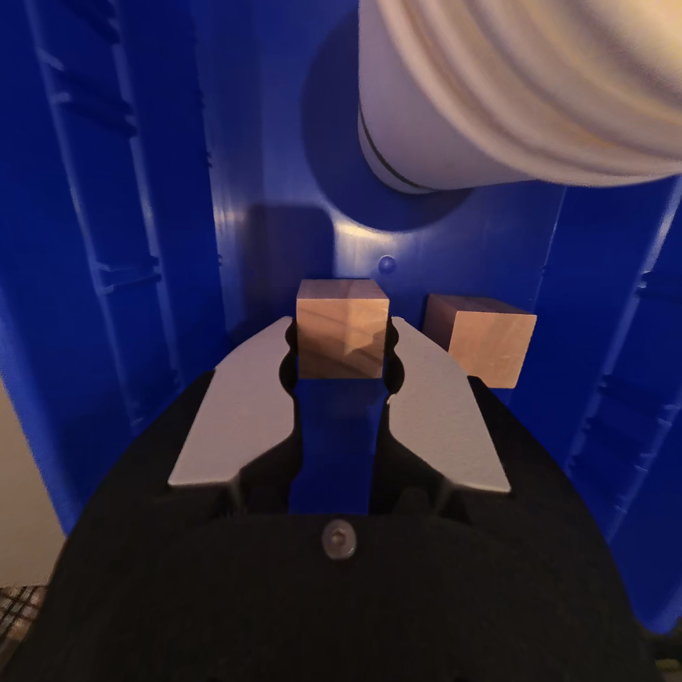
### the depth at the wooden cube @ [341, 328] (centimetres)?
approx. 12.2 centimetres

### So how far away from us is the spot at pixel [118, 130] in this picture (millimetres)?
approx. 87 millimetres

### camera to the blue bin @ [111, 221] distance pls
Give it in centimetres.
approx. 8.6 centimetres

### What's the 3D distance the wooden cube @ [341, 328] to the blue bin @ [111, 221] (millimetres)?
approx. 84 millimetres

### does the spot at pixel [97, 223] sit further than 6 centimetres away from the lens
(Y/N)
Y

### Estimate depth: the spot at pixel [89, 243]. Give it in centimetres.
approx. 8.0 centimetres

